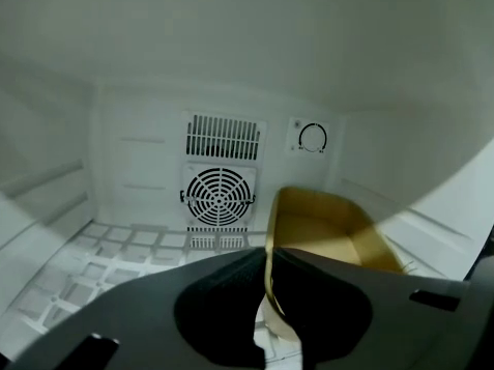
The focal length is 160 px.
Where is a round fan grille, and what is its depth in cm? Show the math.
Position in the image: (219, 198)
Edges: (190, 210), (247, 182)
Span in the image = √((247 − 190)² + (210 − 182)²) = 64 px
True span ≈ 8.5 cm
Distance from the camera = focal length × true span ÷ span in the image = 160 × 8.5 ÷ 64 = 21.2 cm
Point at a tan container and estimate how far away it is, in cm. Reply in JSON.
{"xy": [322, 224], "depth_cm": 20.7}
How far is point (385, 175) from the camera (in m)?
0.16
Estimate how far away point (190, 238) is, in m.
0.18
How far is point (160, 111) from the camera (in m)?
0.16
